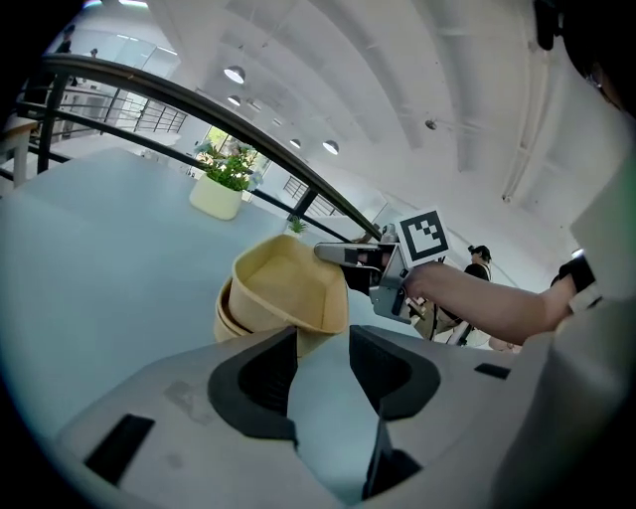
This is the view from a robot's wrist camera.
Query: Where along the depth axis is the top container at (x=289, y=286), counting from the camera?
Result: Its depth is about 17.3 centimeters.
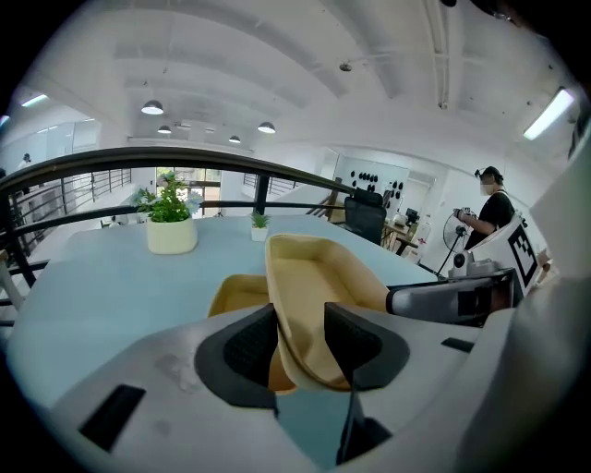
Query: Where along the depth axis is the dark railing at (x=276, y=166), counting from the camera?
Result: Its depth is about 70.5 centimeters.
